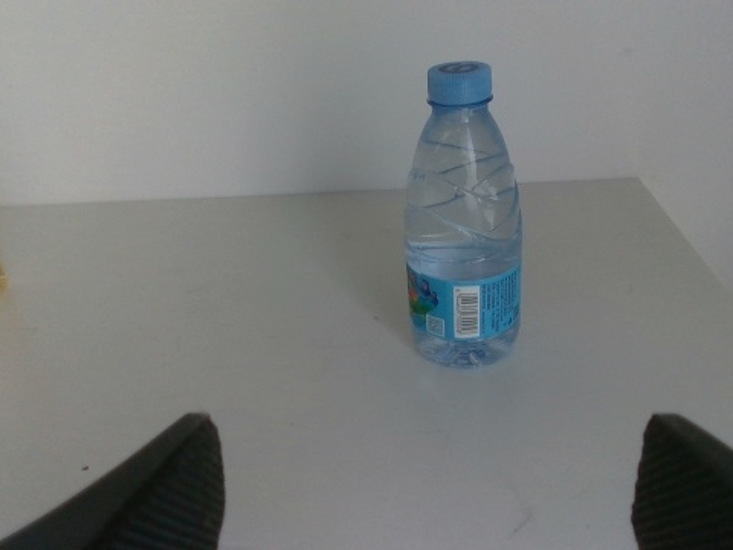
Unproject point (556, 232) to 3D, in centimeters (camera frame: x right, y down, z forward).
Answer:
(15.1, -3.3, 54.4)

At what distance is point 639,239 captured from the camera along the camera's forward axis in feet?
1.726

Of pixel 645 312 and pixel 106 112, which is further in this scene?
pixel 106 112

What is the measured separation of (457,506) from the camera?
0.311m

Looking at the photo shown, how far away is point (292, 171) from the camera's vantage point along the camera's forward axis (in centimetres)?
64.5

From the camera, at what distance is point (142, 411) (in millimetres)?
392

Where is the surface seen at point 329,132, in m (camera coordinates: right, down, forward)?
(-0.033, -0.128, 0.622)

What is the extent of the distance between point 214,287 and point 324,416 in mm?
175

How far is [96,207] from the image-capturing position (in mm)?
660

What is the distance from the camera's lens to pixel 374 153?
63.1 centimetres

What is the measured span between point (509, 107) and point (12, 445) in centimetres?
44.8

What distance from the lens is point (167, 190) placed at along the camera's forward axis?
0.660 metres

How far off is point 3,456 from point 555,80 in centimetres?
48.3

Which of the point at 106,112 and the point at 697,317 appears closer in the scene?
the point at 697,317

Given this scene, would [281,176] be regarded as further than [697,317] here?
Yes

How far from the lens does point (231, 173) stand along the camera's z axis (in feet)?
2.128

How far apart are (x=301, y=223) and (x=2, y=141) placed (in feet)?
0.939

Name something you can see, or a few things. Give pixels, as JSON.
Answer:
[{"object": "water bottle", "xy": [463, 214]}]
